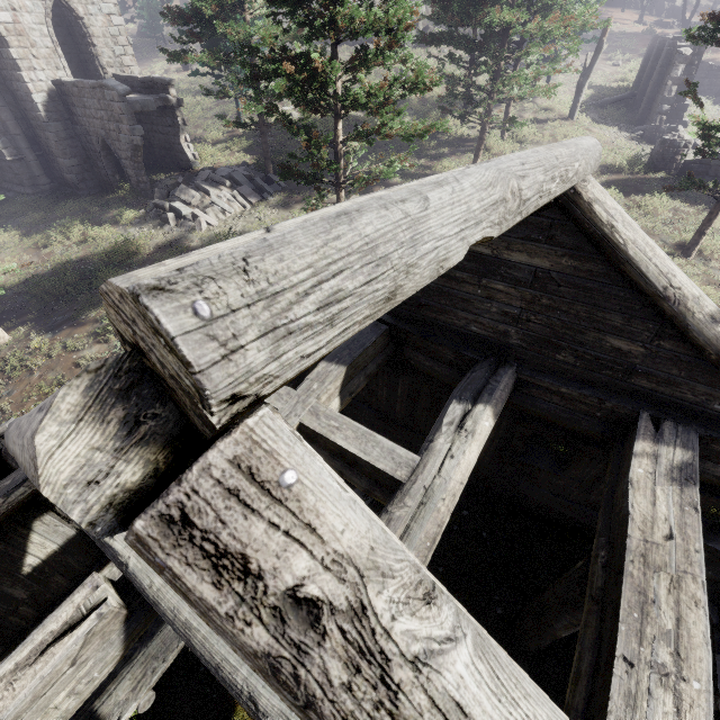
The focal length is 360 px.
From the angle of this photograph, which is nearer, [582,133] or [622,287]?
[622,287]

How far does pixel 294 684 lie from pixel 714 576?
8.30m

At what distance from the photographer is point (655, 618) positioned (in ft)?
9.79

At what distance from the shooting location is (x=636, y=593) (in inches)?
122

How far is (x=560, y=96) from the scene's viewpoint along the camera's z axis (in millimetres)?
26500

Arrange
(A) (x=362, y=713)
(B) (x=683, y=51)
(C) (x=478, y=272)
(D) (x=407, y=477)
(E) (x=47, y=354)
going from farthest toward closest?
1. (B) (x=683, y=51)
2. (E) (x=47, y=354)
3. (C) (x=478, y=272)
4. (D) (x=407, y=477)
5. (A) (x=362, y=713)

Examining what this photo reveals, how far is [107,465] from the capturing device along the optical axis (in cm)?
86

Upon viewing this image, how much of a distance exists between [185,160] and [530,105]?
23456mm

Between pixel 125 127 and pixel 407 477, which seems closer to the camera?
pixel 407 477

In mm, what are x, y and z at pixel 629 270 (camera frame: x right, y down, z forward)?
(2997, -995, 4004)

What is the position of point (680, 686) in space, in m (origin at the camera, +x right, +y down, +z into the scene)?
(2.38, 2.43, 2.68)

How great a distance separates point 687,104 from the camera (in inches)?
952

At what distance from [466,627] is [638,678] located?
3.08 meters

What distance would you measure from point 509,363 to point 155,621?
668 cm

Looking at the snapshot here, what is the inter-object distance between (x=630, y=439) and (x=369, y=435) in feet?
10.8

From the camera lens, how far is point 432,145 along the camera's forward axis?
21672 mm

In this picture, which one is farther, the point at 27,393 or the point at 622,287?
the point at 27,393

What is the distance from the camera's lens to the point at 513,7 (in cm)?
1400

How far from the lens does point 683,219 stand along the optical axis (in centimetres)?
1633

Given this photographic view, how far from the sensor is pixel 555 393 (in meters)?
5.20

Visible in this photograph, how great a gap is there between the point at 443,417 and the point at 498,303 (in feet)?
6.10

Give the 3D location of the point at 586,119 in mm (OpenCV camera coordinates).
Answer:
(14719, -15596, 23375)

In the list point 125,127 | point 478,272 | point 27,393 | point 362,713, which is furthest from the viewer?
point 125,127
